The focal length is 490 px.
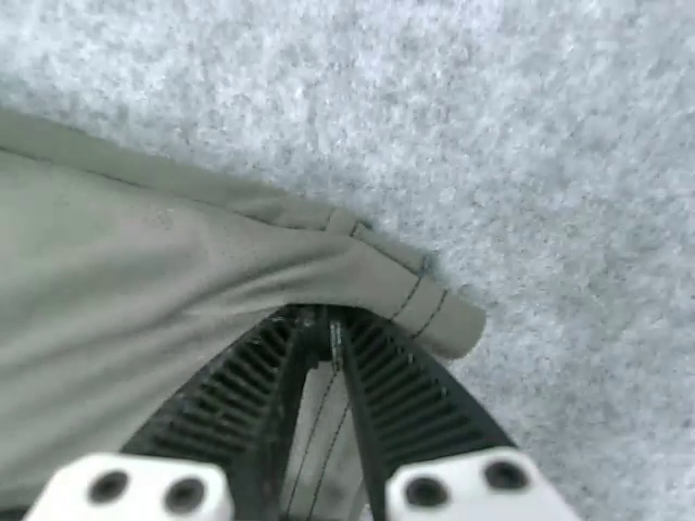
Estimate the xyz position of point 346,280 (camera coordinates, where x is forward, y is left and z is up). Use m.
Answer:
(0.128, -0.001, -0.007)

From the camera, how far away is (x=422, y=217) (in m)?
0.13

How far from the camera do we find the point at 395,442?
8.6cm

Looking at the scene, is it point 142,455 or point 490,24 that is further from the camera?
point 490,24

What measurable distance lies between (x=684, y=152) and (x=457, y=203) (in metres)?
0.06

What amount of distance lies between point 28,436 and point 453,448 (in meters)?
0.13

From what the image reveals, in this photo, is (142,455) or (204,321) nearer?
(142,455)

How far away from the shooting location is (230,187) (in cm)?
12.5

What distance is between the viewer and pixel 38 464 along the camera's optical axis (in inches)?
6.02

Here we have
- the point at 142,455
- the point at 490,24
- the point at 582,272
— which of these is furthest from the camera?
the point at 582,272

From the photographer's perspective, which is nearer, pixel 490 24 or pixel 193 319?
pixel 490 24

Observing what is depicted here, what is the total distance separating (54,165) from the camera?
123 millimetres

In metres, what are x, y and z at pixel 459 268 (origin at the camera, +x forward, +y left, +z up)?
(0.136, -0.033, -0.004)

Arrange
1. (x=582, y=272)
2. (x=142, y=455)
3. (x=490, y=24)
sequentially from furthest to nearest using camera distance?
1. (x=582, y=272)
2. (x=490, y=24)
3. (x=142, y=455)

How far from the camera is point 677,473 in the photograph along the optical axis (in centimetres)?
16.4

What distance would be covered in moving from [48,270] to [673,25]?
16.1 centimetres

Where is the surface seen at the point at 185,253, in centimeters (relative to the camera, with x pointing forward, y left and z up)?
(12.7, 4.0, 0.0)

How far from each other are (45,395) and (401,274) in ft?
0.36

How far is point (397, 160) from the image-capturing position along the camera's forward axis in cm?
12.4

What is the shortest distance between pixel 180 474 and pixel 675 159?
129mm

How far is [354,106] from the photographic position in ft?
0.39

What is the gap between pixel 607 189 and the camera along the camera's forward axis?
0.410 feet

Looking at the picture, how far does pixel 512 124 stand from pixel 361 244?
0.154 ft
